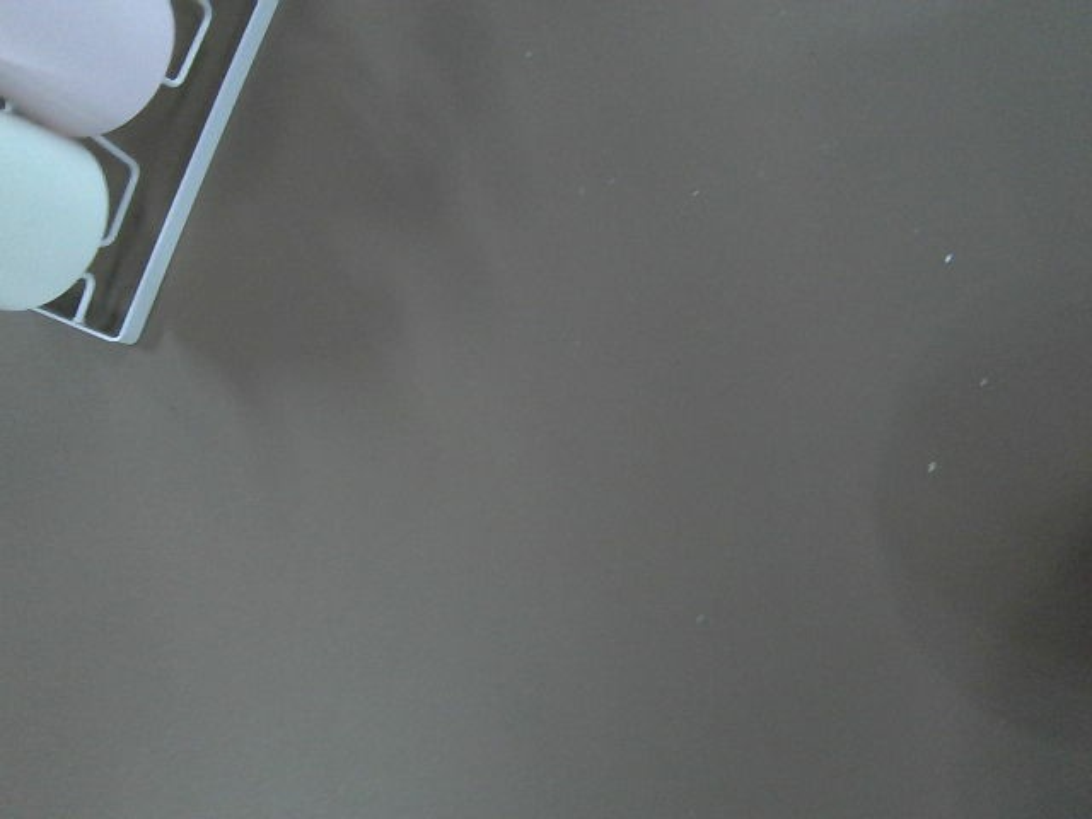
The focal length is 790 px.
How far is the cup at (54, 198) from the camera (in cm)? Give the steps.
True span ≈ 6.3 cm
Opposite edges: (54, 133), (54, 297)
Apparent span = 297 - 133 = 164 px
Distance = focal length * true span / apparent span = 790 * 6.3 / 164 = 30.3 cm
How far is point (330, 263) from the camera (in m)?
0.398
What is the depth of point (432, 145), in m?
0.396
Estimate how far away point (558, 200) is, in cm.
39.1
